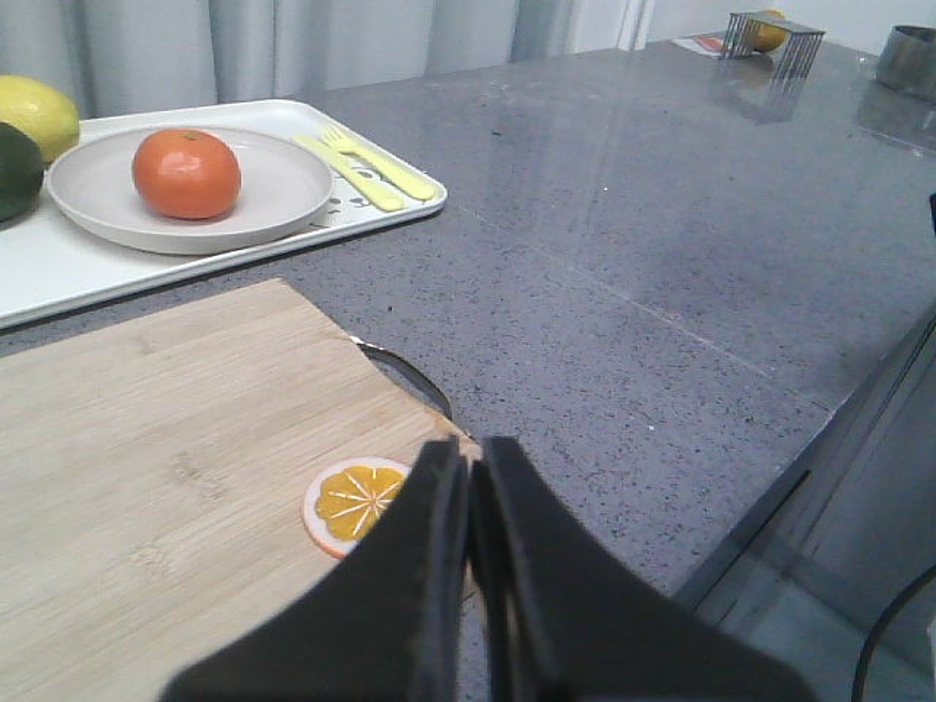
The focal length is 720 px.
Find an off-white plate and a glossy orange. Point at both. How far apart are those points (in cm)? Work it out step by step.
Off-white plate: at (287, 183), depth ≈ 60.6 cm
Glossy orange: at (186, 171), depth ≈ 49.3 cm
Gap in the image plane ≈ 4.2 cm
Depth gap = 60.6 - 49.3 = 11.3 cm
Distance = √(gap in the image plane² + depth gap²) = √(4.2² + 11.3²) = 12.1 cm
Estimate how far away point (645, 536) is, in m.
0.346
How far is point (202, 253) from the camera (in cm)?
49.1
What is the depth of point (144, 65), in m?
0.697
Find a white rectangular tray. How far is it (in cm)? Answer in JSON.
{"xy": [56, 266], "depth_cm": 45.9}
